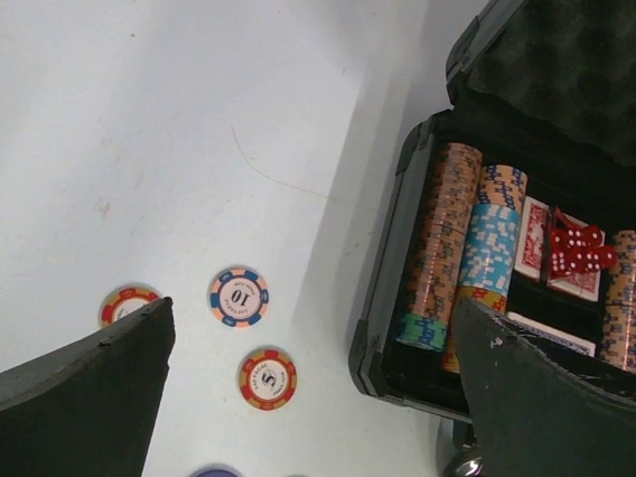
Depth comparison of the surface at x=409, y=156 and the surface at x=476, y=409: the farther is the surface at x=409, y=156.
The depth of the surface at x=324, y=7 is 0.400m.
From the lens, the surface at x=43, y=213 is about 0.300m away.
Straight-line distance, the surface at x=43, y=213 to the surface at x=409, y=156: 0.255m.
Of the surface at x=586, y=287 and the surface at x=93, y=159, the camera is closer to the surface at x=93, y=159.
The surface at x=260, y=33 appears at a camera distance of 0.376m.
